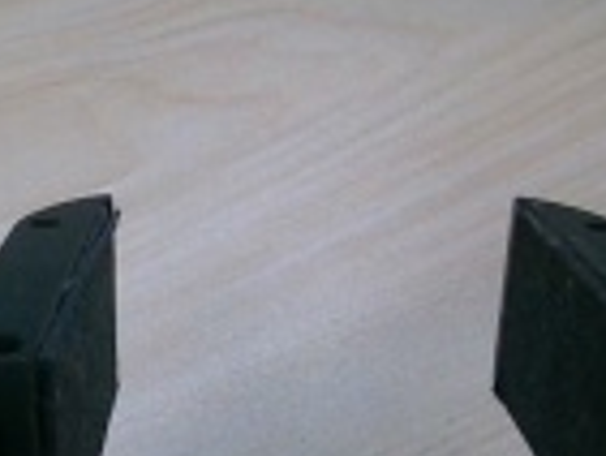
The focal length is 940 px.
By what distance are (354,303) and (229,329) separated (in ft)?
0.072

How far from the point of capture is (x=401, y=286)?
16.5cm

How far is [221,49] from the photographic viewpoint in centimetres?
19.6

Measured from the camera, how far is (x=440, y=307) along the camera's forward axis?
0.163 metres

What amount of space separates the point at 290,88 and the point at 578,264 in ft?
0.350

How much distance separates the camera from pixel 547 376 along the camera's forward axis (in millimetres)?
98

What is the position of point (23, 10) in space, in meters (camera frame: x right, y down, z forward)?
(-0.061, -0.047, 0.202)

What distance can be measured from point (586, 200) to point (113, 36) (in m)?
0.101

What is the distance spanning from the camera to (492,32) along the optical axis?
200 millimetres

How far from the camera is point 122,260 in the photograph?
0.548 feet

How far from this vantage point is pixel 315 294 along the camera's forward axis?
6.44 inches

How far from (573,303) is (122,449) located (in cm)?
8.3

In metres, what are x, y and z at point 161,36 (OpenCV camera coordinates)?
(-0.030, -0.040, 0.198)

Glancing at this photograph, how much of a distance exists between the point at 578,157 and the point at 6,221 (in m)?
0.108

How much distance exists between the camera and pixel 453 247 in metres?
0.169

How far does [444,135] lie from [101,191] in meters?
0.067

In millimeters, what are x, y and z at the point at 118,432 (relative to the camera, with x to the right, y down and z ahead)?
(-30, 33, 149)

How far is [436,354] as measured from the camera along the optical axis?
0.517 feet
